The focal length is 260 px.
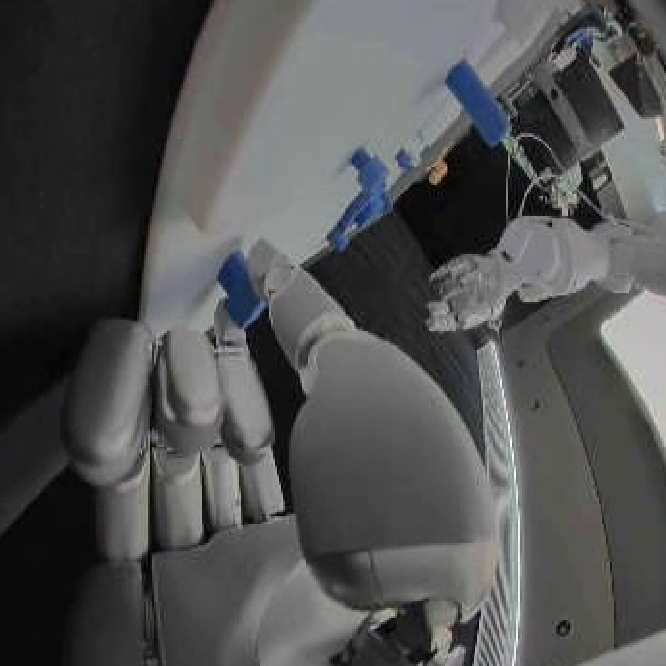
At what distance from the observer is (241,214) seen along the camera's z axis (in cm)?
7.1

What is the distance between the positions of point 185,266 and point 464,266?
37.7cm

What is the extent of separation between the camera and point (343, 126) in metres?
0.077

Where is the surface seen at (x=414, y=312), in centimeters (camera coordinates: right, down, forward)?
(58.2, -12.0, 183.2)

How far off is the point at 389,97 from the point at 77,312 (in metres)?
0.127

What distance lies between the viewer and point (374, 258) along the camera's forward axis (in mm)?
1673

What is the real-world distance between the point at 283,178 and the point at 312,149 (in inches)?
0.46

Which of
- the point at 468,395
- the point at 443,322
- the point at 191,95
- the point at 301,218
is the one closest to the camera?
the point at 191,95

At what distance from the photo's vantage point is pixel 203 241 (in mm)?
88

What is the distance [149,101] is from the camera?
3.8cm

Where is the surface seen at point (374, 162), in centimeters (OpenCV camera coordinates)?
(1.9, -5.9, 10.6)

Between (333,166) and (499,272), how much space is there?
0.346m

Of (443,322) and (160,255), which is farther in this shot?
(443,322)

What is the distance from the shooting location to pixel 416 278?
7.104 ft

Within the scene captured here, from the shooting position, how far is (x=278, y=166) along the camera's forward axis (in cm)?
6.7

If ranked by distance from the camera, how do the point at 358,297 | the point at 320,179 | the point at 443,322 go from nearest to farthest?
the point at 320,179 < the point at 443,322 < the point at 358,297

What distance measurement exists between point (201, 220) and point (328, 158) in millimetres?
54

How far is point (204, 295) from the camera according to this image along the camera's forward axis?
0.420ft

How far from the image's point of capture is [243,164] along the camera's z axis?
0.054m

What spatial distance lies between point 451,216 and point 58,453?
10.616 feet

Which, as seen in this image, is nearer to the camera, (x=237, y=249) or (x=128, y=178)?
(x=128, y=178)

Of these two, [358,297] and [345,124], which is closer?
[345,124]

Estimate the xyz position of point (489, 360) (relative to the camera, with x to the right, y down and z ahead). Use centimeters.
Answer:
(187.6, 21.9, 284.6)
